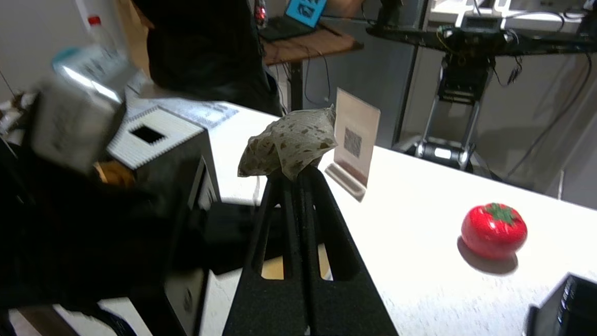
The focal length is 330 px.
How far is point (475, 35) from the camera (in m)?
0.997
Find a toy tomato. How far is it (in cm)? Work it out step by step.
Pixel: (495, 230)
Edge pixels: (481, 256), (506, 206)
Apparent size = √((506 - 481)² + (256 - 206)²) = 56 px
True size ≈ 7.7 cm
Distance = focal length · true size / apparent size = 330 · 7.7 / 56 = 45.4 cm
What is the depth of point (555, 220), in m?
0.499
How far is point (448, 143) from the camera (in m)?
1.309
